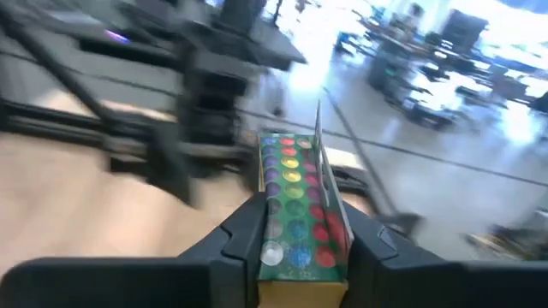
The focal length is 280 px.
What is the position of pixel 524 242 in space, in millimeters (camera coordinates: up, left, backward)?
(-659, -1917, -2080)

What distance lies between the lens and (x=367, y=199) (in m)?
0.619

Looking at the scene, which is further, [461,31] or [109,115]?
[461,31]

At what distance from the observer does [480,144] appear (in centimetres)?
400.4

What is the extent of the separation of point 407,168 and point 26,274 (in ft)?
10.093

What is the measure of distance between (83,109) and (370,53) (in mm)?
4658

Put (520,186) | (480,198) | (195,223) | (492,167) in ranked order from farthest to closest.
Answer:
(492,167) → (520,186) → (480,198) → (195,223)

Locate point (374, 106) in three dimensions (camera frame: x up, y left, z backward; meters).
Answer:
(0.739, -1.546, -4.154)

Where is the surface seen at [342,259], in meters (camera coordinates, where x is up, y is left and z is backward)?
(-0.030, -0.020, -0.079)

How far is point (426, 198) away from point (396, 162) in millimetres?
530

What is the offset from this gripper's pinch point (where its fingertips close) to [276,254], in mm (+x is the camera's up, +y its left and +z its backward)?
(-9, 9, 32)

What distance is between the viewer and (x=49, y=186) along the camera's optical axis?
421 millimetres

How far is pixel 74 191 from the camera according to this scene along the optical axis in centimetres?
42.7

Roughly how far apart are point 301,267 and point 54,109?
0.656m

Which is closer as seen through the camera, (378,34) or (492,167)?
(492,167)

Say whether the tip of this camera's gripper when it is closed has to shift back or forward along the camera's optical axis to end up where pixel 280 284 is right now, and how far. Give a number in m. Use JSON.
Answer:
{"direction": "back", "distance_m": 0.038}

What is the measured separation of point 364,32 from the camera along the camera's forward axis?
170.81 inches

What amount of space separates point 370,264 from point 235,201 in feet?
1.505

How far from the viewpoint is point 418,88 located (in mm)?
4425

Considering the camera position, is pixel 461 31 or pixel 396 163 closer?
pixel 396 163

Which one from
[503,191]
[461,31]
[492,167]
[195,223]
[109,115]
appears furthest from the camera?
[461,31]

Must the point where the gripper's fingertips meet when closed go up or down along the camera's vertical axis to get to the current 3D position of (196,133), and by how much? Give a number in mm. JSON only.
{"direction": "up", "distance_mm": 39}

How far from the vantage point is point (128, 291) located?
34 millimetres

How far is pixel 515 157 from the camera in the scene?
3.962 m

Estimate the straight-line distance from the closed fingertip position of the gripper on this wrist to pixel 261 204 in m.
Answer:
0.022

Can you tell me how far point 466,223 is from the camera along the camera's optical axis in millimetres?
2242

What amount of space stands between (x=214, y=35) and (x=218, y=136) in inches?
4.29
